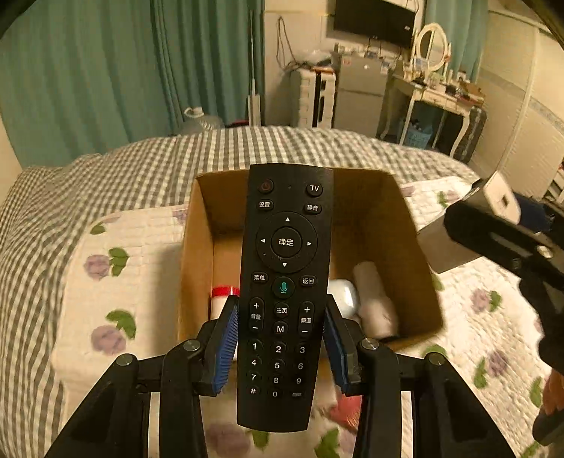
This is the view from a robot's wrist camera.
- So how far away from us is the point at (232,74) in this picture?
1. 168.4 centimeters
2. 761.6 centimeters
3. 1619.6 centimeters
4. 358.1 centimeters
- 1
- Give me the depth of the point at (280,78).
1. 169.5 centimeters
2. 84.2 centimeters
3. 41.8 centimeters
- 1
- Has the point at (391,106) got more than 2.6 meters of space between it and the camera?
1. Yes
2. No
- 2
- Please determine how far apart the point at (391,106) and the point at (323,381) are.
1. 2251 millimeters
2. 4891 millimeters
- 1
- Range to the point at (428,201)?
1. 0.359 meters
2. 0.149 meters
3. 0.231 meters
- 1
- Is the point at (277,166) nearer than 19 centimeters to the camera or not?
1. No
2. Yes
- 2
